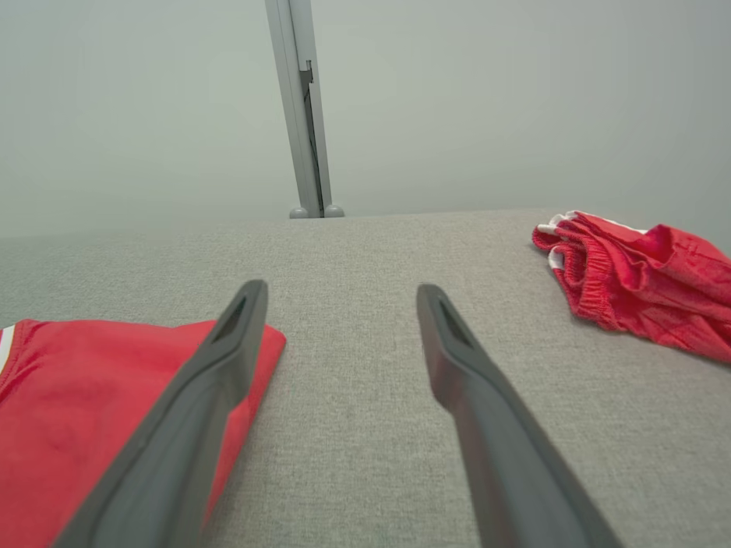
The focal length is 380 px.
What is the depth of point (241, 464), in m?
0.213
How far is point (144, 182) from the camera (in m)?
0.767
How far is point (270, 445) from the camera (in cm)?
21.9
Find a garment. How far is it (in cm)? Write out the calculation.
Location: (651, 281)
Endpoints: (669, 345), (702, 238)
Size in the image = √((702 − 669)² + (345 − 238)²) = 112 px
Real size ≈ 7.5 cm
Depth = focal length × real size ÷ size in the image = 380 × 7.5 ÷ 112 = 25.4 cm
